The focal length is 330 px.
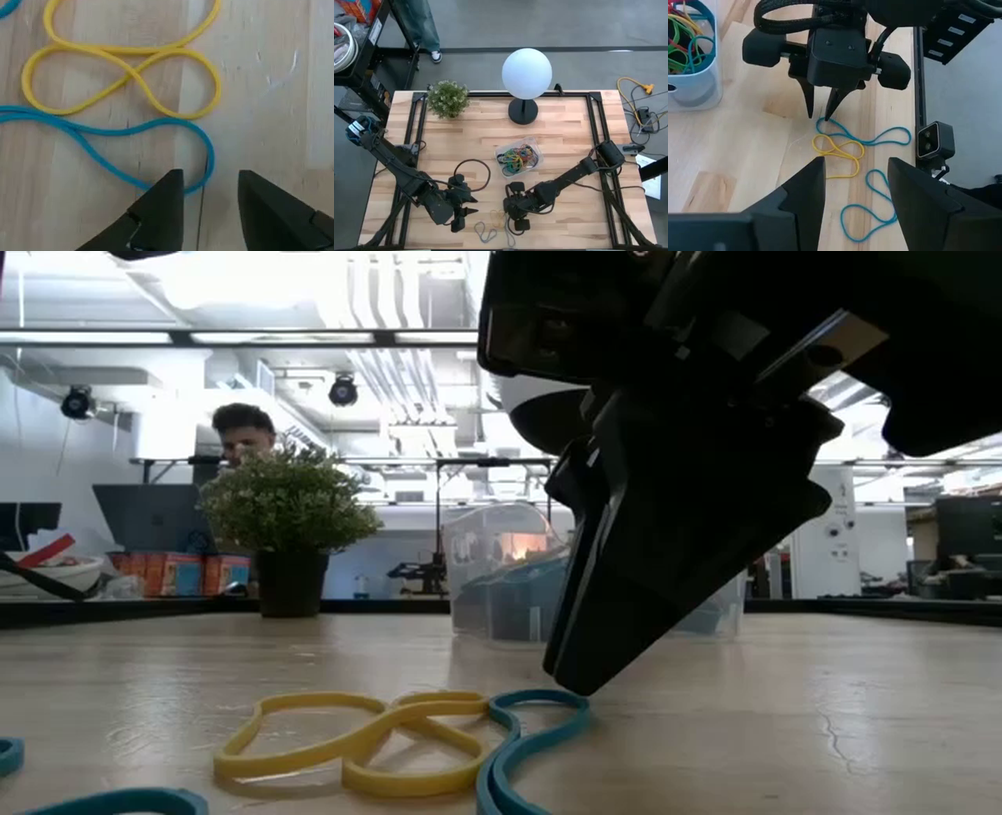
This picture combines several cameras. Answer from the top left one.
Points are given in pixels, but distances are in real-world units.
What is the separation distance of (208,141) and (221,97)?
17 millimetres

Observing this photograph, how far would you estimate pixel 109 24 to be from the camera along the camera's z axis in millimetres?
127

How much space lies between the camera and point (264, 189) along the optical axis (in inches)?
3.47

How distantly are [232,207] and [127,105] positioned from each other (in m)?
0.052

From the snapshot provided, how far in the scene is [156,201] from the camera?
80mm

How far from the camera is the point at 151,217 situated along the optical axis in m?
0.072

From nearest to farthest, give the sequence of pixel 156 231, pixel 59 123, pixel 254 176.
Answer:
pixel 156 231
pixel 254 176
pixel 59 123

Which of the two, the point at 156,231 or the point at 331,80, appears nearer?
the point at 156,231

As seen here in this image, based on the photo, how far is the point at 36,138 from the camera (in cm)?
12.2

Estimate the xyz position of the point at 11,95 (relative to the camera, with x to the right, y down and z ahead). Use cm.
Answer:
(-5.8, -1.1, 12.6)

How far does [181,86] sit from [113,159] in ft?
0.118

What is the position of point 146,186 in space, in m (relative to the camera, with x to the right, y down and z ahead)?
(-0.007, 0.021, 0.115)

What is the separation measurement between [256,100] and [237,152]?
0.020 meters

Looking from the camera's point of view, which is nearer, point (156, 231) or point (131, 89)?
point (156, 231)

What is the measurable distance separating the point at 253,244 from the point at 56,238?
2.67 inches

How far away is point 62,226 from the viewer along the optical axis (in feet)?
0.380

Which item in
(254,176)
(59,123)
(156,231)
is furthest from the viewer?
(59,123)

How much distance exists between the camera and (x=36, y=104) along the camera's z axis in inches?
4.83

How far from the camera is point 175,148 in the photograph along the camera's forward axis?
0.383ft

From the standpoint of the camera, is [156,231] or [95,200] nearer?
[156,231]

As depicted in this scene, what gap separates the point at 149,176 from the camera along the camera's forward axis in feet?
0.381

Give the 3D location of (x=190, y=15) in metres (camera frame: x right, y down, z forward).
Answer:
(0.009, -0.042, 0.125)

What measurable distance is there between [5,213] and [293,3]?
13.1 centimetres
